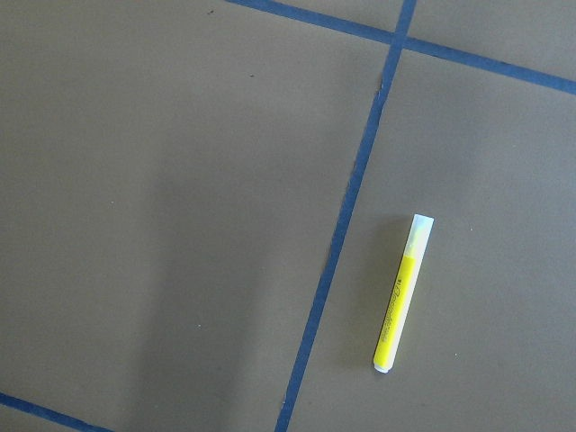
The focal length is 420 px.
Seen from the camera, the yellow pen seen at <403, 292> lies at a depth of 339 millimetres.
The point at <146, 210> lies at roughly 361 millimetres from the camera.
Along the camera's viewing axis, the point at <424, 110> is 344 millimetres out.
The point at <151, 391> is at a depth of 363 millimetres.
